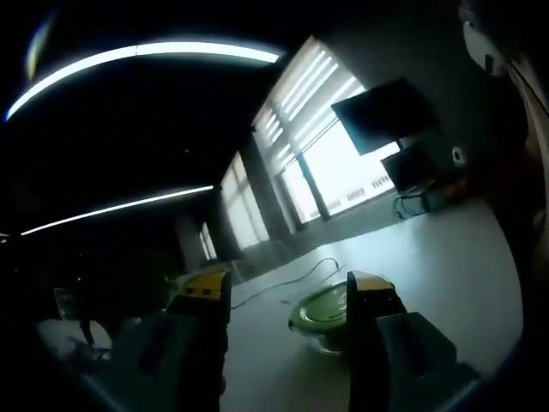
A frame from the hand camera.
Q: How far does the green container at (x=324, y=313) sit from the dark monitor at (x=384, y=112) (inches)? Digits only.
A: 42.6
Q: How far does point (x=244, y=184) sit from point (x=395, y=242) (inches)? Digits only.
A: 112.5
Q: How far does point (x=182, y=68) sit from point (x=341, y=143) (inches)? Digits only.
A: 72.6
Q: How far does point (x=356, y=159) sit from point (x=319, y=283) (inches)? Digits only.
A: 50.2
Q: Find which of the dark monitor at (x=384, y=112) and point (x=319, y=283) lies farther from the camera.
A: dark monitor at (x=384, y=112)
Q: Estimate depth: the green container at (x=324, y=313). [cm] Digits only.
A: 22.2
